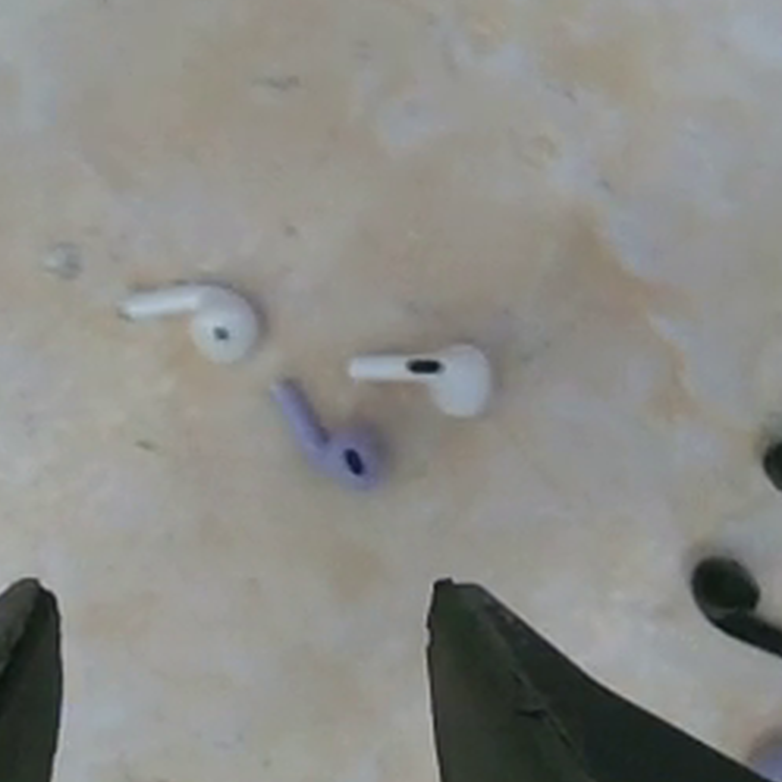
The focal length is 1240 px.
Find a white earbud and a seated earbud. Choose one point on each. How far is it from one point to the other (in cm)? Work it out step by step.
White earbud: pixel (224, 315), depth ~ 27.7 cm
Seated earbud: pixel (727, 591), depth ~ 27.4 cm
Gap in the image plane ~ 12.8 cm
Depth gap = 27.7 - 27.4 = 0.3 cm
Total distance = sqrt(gap in the image plane**2 + depth gap**2) = sqrt(12.8**2 + 0.3**2) = 12.8 cm
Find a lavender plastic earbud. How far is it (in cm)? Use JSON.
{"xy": [350, 456], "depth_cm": 27.7}
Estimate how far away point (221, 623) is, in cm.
29.7
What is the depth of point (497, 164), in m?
0.28
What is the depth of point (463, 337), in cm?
28.3
